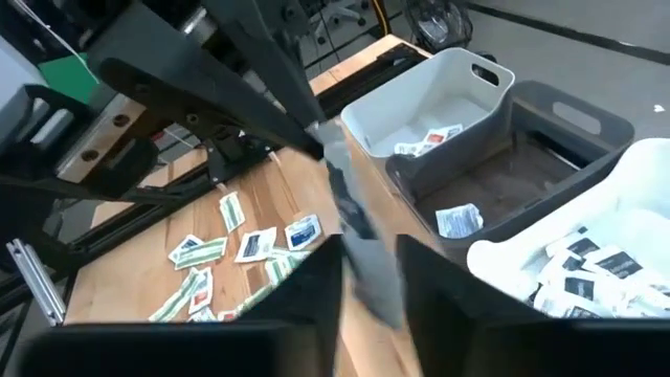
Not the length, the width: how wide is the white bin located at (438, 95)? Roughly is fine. 96 mm
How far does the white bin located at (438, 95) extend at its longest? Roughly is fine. 207 mm
